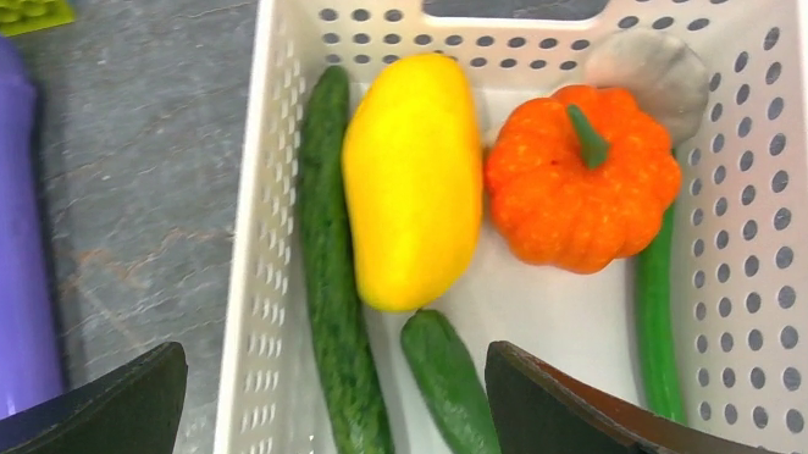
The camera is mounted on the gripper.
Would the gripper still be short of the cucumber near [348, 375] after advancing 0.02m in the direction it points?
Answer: Yes
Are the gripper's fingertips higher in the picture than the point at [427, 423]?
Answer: Yes
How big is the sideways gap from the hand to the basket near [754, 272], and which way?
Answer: Right by 0.17m
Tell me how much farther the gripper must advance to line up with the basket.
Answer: 0.06m
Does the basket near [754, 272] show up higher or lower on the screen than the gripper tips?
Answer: Higher
